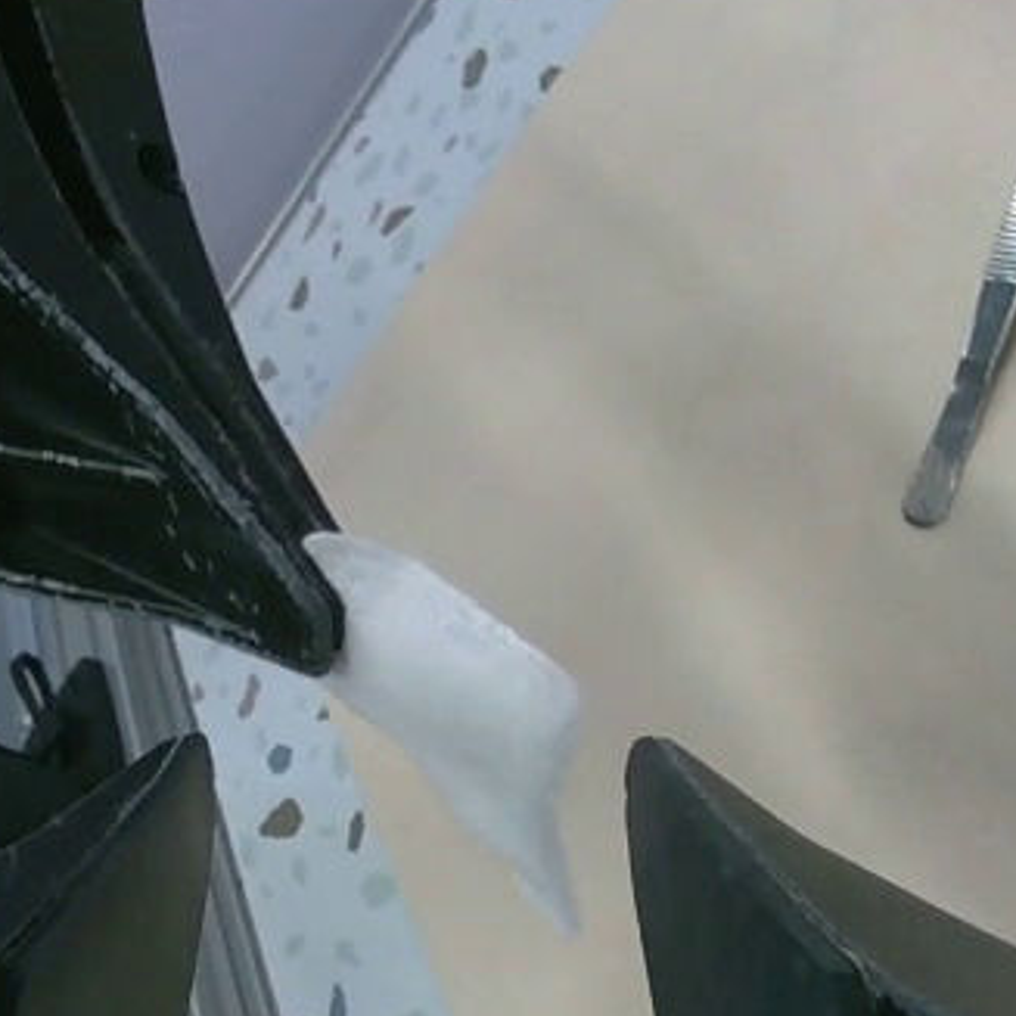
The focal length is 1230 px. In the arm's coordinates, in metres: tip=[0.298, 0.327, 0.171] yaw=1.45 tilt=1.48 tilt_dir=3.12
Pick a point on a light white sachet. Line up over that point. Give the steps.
Light white sachet: at (448, 678)
Spot straight below the gripper: (538, 811)
Error right in the picture ~ -0.003 m
Error up in the picture ~ 0.016 m
Picture right, in the arm's axes = (cos(yaw), sin(yaw)) = (cos(1.45), sin(1.45)) = (0.121, 0.993)
Picture up, in the arm's axes = (-sin(yaw), cos(yaw)) = (-0.993, 0.121)
Move = error right * picture right + error up * picture up = -0.003 * (0.121, 0.993) + 0.016 * (-0.993, 0.121) = (-0.016, -0.001) m
Goal = tip + move = (0.298, 0.327) + (-0.016, -0.001) = (0.282, 0.326) m
Distance to move = sqrt((-0.016)**2 + (-0.001)**2) = 0.016 m
Lined up before the move (within 0.02 m)? 0.016 < 0.02, so yes
